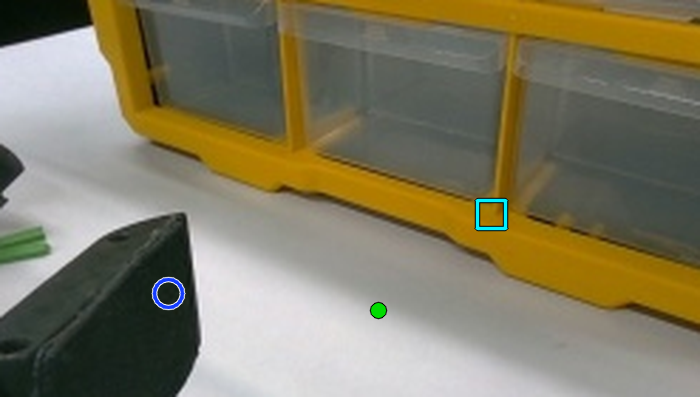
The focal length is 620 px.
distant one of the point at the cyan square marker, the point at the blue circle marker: the point at the cyan square marker
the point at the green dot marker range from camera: 259 mm
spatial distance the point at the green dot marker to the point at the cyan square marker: 68 mm
